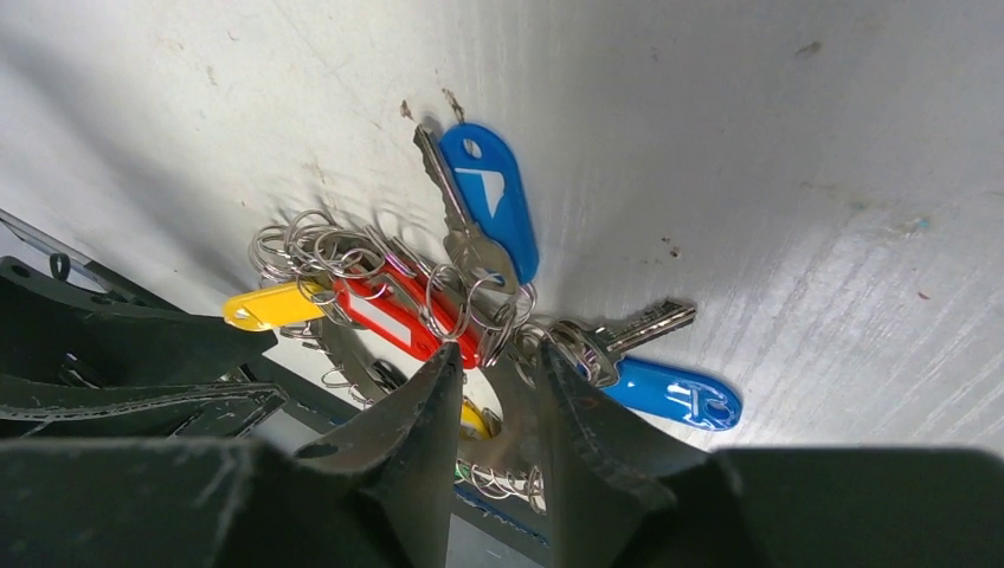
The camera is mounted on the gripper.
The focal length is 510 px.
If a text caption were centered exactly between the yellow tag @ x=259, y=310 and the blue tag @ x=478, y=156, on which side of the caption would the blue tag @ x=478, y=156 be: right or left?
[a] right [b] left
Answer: a
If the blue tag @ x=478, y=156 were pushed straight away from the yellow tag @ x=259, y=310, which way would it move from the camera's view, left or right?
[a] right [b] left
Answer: a
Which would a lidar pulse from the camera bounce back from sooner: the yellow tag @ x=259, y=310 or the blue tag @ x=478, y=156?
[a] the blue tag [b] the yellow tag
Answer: a
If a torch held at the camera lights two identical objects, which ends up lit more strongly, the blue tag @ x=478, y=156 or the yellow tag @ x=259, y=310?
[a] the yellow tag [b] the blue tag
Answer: b
